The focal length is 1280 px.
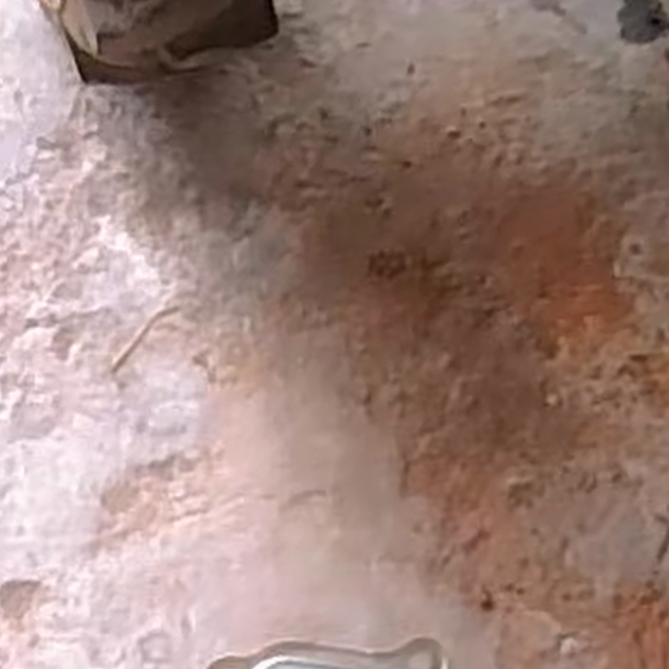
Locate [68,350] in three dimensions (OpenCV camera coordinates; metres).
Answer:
(-0.142, 0.009, 0.684)

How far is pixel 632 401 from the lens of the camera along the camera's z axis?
68.6 centimetres

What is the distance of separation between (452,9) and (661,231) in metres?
0.201

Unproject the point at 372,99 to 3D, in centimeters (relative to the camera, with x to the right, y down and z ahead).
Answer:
(2.3, -14.3, 77.8)

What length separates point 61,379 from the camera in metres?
0.675

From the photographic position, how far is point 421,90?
783 mm

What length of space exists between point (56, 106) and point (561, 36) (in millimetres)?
316

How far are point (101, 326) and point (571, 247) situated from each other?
269mm

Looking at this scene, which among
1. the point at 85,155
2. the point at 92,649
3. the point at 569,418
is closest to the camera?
the point at 92,649

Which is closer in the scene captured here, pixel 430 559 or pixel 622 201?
pixel 430 559

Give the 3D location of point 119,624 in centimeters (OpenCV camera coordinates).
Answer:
(-10.3, 13.8, 61.1)

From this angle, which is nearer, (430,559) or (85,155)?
(430,559)

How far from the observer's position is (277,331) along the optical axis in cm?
69.6

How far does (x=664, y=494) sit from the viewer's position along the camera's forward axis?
0.657 m

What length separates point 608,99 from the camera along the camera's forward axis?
786mm

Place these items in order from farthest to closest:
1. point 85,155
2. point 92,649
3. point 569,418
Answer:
point 85,155, point 569,418, point 92,649

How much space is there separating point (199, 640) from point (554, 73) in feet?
1.346

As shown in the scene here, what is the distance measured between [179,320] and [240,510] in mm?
116

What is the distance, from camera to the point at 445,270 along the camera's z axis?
28.42 inches

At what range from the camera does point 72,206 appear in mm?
730

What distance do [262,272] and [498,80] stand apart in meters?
0.201

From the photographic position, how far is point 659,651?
0.621 meters
